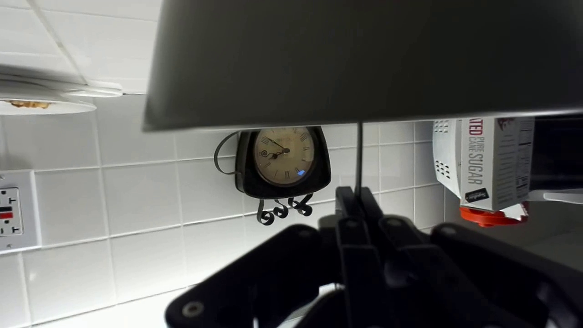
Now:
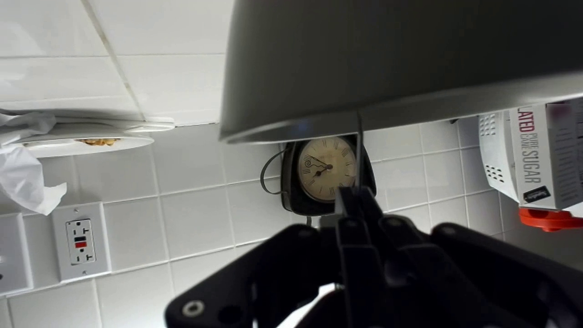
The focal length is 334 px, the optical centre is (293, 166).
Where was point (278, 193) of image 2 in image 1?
[231, 173]
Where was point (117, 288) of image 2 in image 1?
[48, 263]
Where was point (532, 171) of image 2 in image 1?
[475, 173]
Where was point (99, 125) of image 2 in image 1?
[31, 85]
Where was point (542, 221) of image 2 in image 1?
[479, 217]
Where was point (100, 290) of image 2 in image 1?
[27, 266]
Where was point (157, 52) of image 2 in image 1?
[92, 11]
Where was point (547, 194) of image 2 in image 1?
[486, 196]
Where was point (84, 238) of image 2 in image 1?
[9, 209]
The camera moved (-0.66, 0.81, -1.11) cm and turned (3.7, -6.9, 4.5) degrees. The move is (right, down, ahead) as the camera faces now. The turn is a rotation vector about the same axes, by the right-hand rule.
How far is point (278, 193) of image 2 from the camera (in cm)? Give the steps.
Match in image 1: (231, 173)
Lens distortion: small
With the camera's turn undone = (231, 173) rotated by (-3.7, 6.9, -4.5) degrees = (273, 198)
Shift in x = 273 - 278 = -5 px, too small to triangulate
Depth ≈ 62.3 cm
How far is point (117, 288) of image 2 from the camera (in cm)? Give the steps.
Match in image 1: (48, 263)
Lens distortion: small
With the camera's turn undone = (48, 263) rotated by (-3.7, 6.9, -4.5) degrees = (109, 295)
Shift in x = 109 - 117 = -8 px, too small to triangulate
Depth ≈ 53.4 cm
